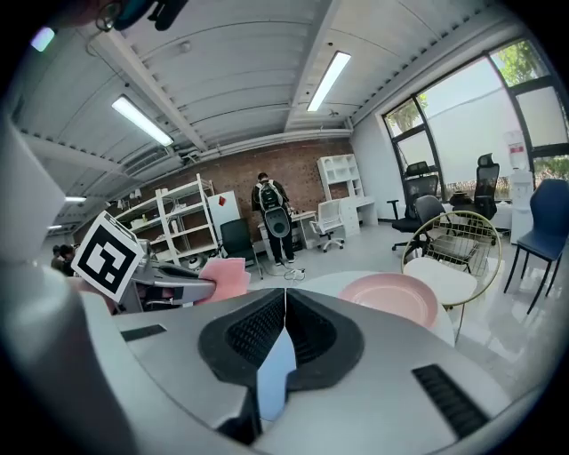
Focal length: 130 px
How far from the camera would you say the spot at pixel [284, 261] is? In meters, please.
2.369 meters.

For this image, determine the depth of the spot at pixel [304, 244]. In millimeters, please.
2837 millimeters.

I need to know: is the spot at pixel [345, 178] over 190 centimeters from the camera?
Yes.

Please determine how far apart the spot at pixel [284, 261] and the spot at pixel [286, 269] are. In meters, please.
0.300 meters.

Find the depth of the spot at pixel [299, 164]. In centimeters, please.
312.7 centimeters.

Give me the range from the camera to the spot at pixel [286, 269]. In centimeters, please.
207.4 centimeters.

